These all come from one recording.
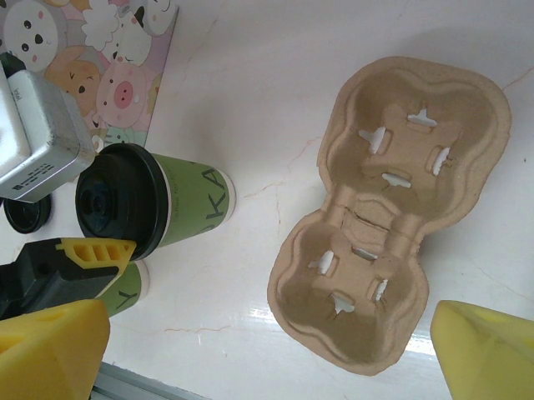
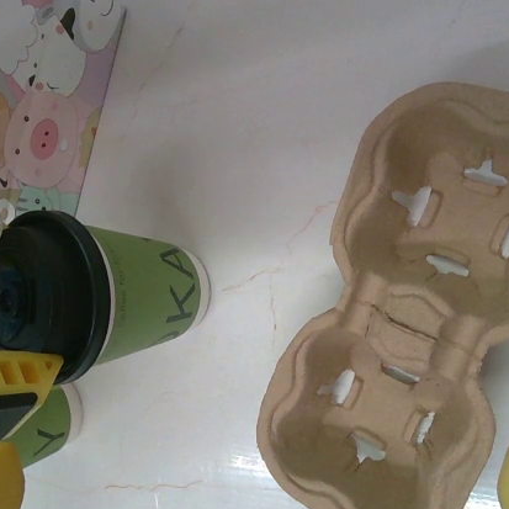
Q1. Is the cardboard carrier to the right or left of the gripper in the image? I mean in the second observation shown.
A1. Right

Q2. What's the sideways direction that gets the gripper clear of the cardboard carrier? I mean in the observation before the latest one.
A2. Left

